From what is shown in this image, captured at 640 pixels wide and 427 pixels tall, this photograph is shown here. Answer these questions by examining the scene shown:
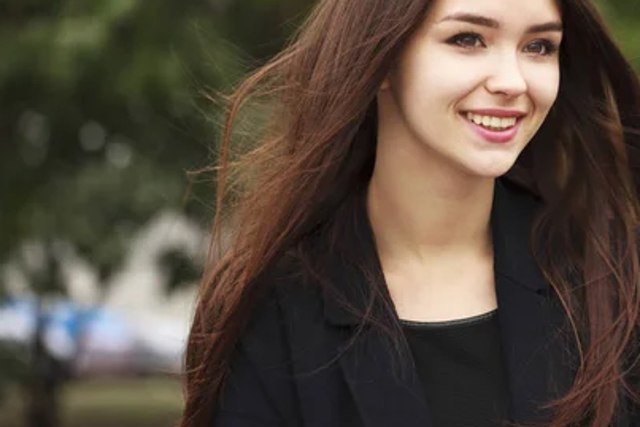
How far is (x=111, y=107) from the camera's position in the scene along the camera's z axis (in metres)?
9.44

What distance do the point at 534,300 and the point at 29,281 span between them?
7.88 meters

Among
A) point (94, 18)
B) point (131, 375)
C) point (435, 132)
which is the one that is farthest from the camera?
point (131, 375)

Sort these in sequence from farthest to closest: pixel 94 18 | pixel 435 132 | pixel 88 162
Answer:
pixel 88 162 > pixel 94 18 > pixel 435 132

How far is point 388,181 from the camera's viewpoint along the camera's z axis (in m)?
2.63

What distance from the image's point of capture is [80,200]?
8877mm

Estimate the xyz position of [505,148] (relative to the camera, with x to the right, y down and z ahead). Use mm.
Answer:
(310, -109, 2439)

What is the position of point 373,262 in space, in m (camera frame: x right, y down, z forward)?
(0.10, 0.09, 2.61)

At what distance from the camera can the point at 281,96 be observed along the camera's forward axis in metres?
2.70

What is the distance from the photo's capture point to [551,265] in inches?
102

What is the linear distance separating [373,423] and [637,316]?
49 centimetres

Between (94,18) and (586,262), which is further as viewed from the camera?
(94,18)

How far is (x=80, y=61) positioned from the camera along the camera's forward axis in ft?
26.7

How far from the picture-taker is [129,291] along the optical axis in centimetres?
3094

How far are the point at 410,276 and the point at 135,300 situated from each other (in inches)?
1121

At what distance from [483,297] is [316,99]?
0.46 meters

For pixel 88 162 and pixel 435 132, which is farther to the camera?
pixel 88 162

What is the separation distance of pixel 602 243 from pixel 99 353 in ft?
75.5

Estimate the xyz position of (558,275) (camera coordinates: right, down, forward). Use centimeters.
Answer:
(42, 11, 257)

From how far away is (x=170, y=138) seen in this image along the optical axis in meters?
9.27

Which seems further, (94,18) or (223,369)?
(94,18)

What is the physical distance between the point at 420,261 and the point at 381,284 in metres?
0.09

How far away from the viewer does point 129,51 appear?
8.33 meters
